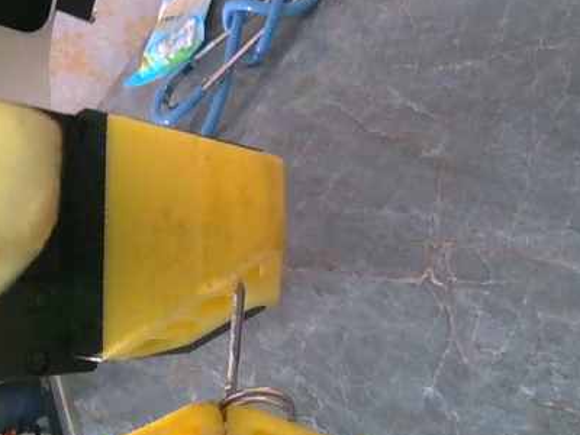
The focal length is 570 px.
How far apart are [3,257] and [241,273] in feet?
0.16

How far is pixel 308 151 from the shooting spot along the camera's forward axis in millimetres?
361

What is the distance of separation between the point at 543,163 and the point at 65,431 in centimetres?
35.3

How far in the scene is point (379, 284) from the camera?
0.947 ft

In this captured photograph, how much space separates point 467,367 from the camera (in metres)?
0.25

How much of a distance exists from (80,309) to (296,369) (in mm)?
180

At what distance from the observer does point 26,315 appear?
5.16 inches

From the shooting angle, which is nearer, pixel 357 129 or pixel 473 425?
pixel 473 425

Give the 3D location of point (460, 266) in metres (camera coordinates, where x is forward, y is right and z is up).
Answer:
(0.266, 0.077, -0.022)

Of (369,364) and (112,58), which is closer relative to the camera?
(369,364)

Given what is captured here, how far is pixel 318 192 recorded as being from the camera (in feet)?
1.12

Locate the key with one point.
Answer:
(234, 334)

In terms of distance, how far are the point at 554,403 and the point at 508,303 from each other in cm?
4.3

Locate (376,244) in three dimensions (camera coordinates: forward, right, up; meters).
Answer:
(0.300, 0.044, -0.014)

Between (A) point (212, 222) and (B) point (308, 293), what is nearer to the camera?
(A) point (212, 222)

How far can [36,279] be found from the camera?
0.13 meters

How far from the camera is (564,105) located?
267 millimetres

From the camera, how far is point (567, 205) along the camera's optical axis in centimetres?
24.8
